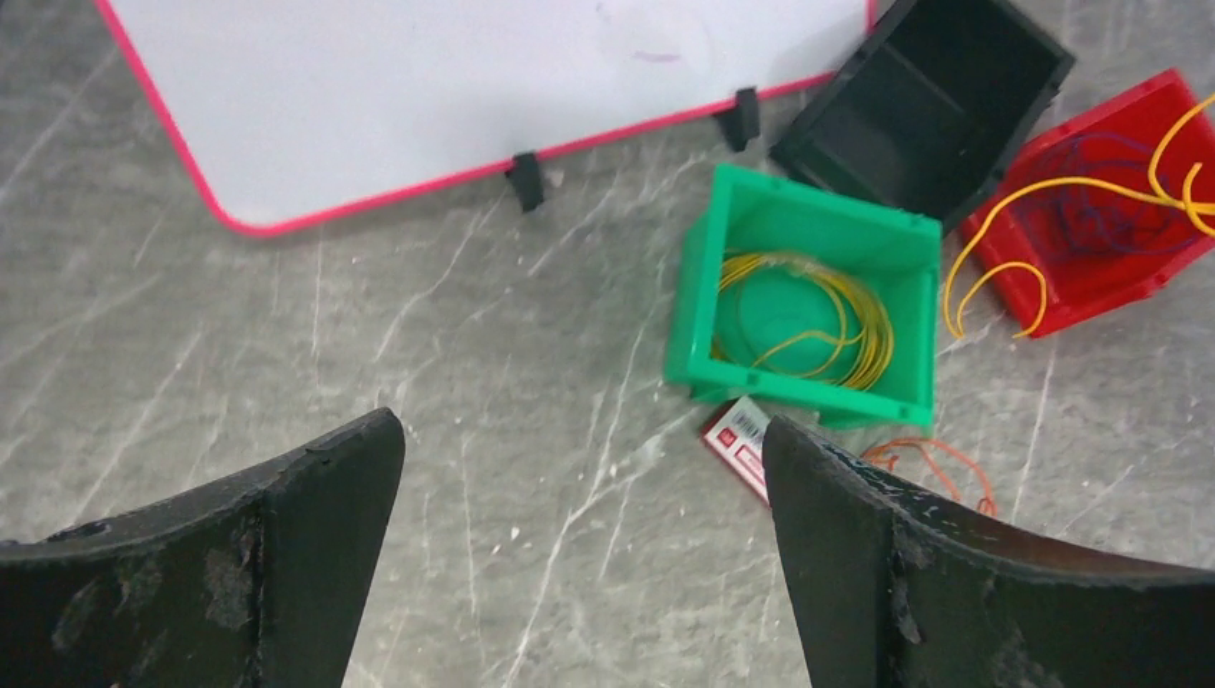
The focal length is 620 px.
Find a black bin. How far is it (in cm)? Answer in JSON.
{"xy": [904, 139], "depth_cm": 46.8}
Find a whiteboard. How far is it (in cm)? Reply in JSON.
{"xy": [340, 103], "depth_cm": 32.6}
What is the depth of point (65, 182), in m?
0.340
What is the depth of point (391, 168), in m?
0.350
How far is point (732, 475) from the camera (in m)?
0.385
